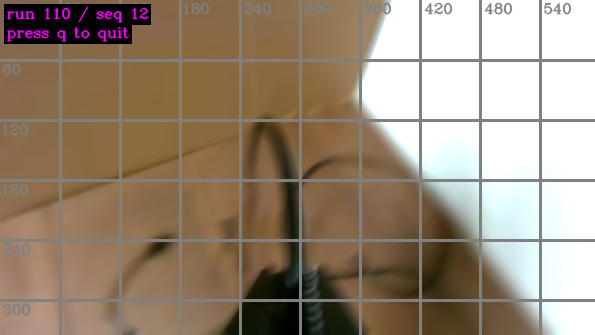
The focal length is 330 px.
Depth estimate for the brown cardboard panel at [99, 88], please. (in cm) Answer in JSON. {"result_cm": 36.9}
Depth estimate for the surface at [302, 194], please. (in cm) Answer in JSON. {"result_cm": 51.4}
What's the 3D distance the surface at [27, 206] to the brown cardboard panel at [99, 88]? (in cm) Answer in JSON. {"result_cm": 22.6}
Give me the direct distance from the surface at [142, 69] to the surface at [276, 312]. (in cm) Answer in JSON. {"result_cm": 37.8}
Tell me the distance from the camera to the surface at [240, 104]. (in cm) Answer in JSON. {"result_cm": 50.5}
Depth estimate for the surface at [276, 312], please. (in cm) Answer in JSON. {"result_cm": 7.6}
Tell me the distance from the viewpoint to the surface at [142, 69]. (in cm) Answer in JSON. {"result_cm": 37.9}
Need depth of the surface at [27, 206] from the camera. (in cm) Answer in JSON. {"result_cm": 45.3}
